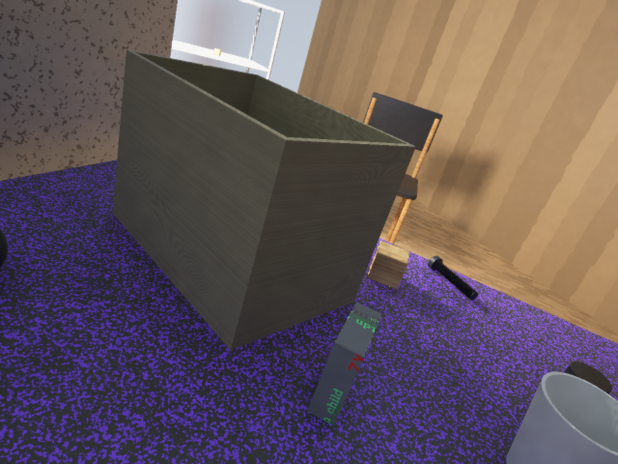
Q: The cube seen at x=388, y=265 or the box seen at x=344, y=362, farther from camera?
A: the cube
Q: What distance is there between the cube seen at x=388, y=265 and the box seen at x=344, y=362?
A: 0.286 m
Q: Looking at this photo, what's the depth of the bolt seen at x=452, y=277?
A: 0.675 m
